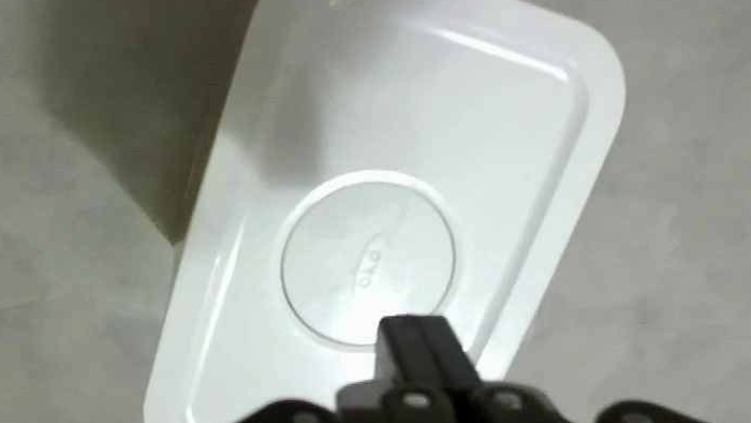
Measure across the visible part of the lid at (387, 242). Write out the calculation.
True size ≈ 10.4 cm
Opposite edges: (202, 182), (544, 293)
Size in the image = √((544 - 202)² + (293 - 182)²) = 360 px
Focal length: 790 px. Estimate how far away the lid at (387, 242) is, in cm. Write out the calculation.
Distance = focal length · true size / size in the image = 790 · 10.4 / 360 = 22.8 cm
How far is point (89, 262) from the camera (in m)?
0.392
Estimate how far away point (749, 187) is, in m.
0.408
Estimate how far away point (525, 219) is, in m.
0.221
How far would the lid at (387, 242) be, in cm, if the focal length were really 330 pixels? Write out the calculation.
Distance = focal length · true size / size in the image = 330 · 10.4 / 360 = 9.5 cm
